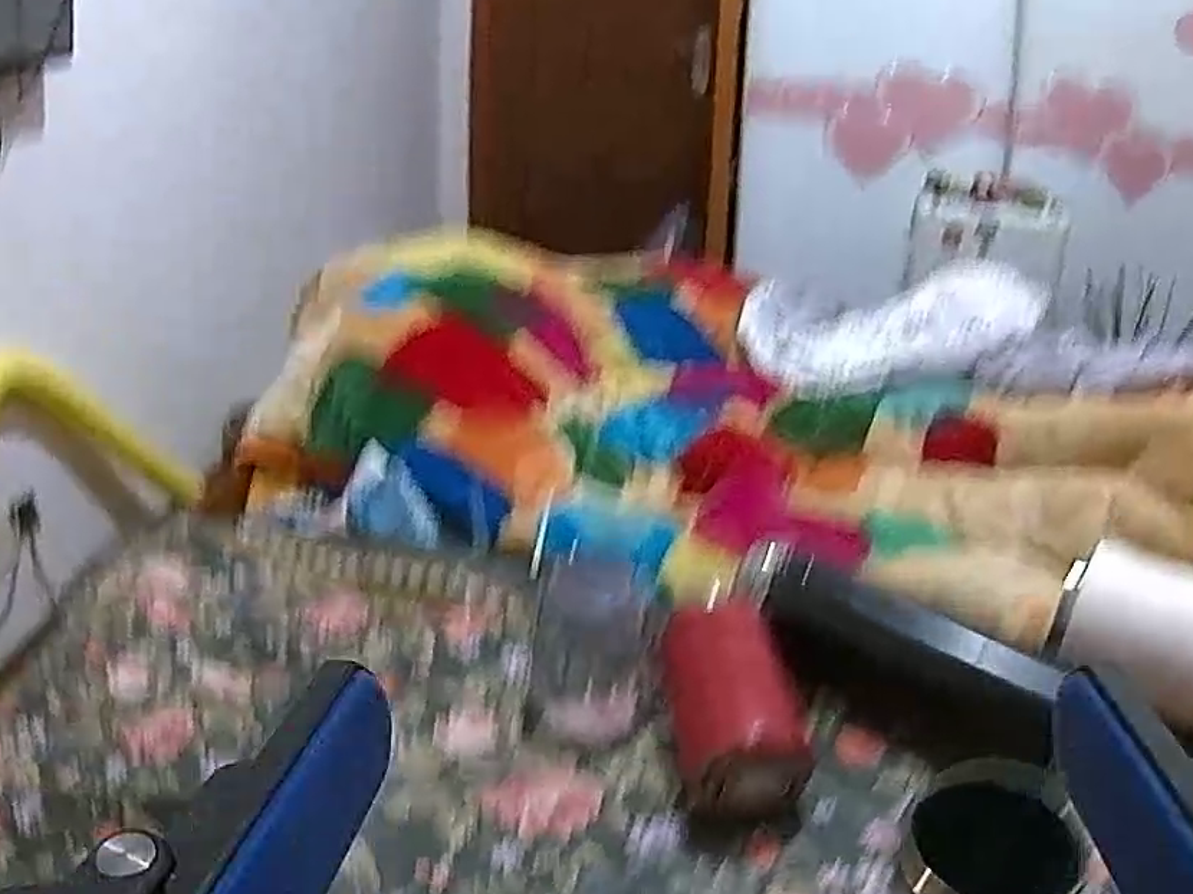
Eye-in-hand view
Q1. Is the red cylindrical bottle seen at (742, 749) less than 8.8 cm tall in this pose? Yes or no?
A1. Yes

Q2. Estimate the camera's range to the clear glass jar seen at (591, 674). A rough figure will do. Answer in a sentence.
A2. The clear glass jar seen at (591, 674) has a depth from the camera of 42 cm.

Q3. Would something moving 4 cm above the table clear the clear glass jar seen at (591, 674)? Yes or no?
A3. No

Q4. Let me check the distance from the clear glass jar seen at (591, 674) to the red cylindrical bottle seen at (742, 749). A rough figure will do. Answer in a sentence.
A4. The distance separating the clear glass jar seen at (591, 674) and the red cylindrical bottle seen at (742, 749) is roughly 9 cm.

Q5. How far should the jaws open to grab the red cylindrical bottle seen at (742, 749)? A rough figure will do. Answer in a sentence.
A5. The physical width of the red cylindrical bottle seen at (742, 749) comes out to 6 cm.

